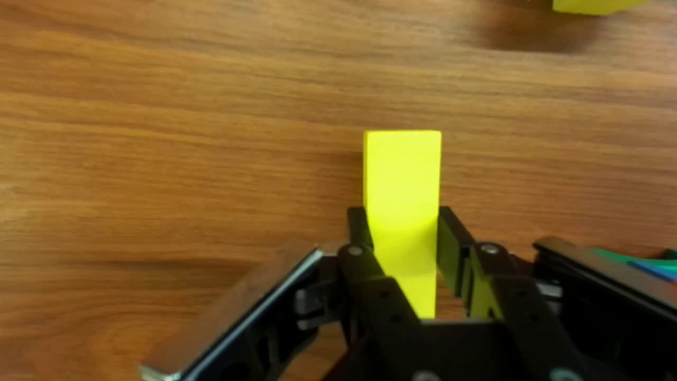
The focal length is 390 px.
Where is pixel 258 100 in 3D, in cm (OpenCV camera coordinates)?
(-4.1, -4.6, 19.4)

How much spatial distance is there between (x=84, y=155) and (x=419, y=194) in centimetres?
16.6

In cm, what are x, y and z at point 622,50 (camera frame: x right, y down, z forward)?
(14.3, -7.2, 19.8)

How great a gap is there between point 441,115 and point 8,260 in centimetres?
23.8

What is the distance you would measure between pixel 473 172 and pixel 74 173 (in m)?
0.205

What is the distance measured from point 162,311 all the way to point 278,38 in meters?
0.156

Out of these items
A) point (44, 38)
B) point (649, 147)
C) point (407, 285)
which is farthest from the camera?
point (649, 147)

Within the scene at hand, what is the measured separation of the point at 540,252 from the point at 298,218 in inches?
4.64

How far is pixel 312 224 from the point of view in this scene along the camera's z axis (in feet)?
0.675

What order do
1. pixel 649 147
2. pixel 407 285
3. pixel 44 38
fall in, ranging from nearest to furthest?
pixel 407 285, pixel 44 38, pixel 649 147

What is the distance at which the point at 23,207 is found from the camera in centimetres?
19.9

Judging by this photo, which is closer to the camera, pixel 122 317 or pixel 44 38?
pixel 44 38

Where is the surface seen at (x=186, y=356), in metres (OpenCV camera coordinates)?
(-0.033, 0.035, 0.083)

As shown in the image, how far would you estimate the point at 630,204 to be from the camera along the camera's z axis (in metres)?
0.212

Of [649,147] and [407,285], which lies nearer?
[407,285]

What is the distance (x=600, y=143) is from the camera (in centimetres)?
20.5

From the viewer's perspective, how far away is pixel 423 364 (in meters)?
0.073

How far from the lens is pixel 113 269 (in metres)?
0.206

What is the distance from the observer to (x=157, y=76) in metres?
0.191

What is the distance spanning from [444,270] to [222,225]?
115 millimetres

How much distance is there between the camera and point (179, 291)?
0.687 feet

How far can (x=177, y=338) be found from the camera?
0.088 m
